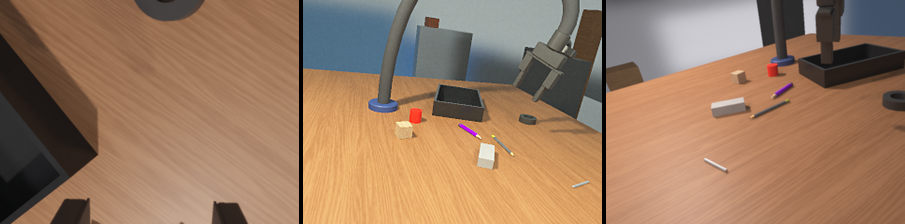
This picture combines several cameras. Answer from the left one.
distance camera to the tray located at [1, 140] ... 346 mm
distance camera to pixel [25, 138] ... 332 mm
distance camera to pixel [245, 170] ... 256 mm
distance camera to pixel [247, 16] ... 220 mm
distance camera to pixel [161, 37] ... 249 mm
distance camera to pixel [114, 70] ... 273 mm
